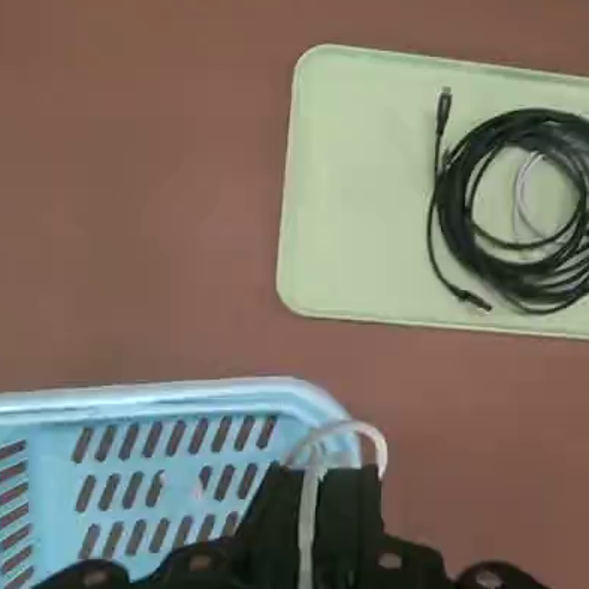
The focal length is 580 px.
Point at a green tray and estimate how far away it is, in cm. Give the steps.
Location: (352, 187)
Opposite edges: (458, 330), (480, 63)
Apparent size = √((480 - 458)² + (330 - 63)²) = 268 px
True size ≈ 27.1 cm
Distance from the camera = focal length × true size / apparent size = 580 × 27.1 / 268 = 58.6 cm
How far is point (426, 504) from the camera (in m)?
0.580
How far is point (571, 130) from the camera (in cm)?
57.8
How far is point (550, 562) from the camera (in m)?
0.593
